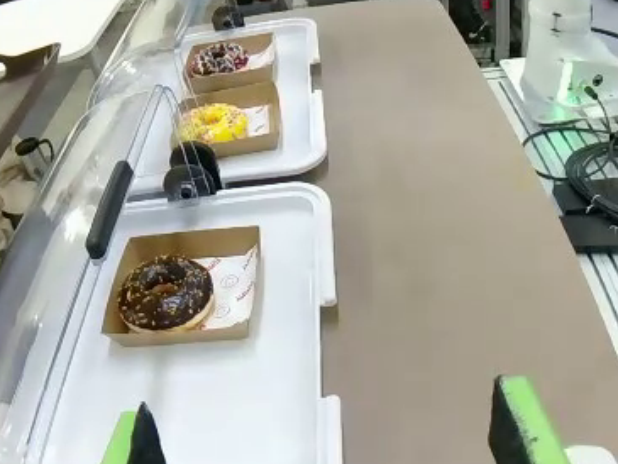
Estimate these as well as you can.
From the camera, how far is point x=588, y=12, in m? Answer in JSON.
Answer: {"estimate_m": 0.929}
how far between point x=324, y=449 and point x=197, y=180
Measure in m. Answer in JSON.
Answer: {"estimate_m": 0.335}
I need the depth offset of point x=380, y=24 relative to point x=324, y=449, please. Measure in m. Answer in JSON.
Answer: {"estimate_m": 0.598}
